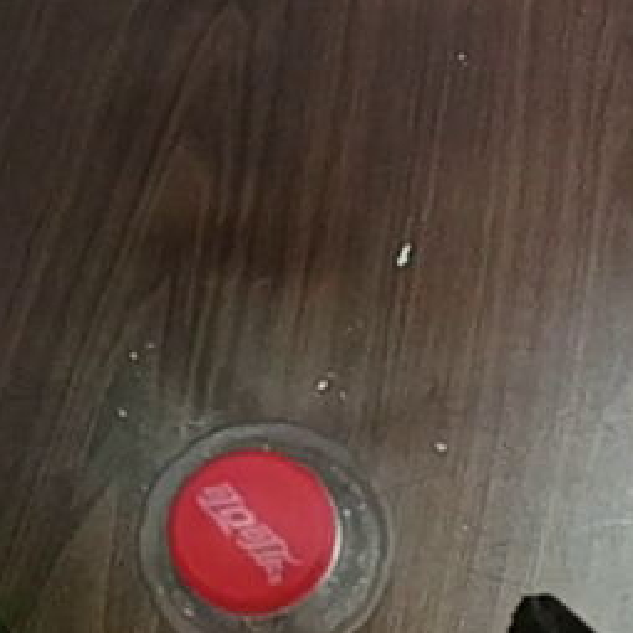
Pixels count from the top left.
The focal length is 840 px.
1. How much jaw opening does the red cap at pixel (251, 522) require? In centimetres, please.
roughly 2.9 centimetres
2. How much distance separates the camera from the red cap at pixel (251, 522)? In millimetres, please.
roughly 136 millimetres
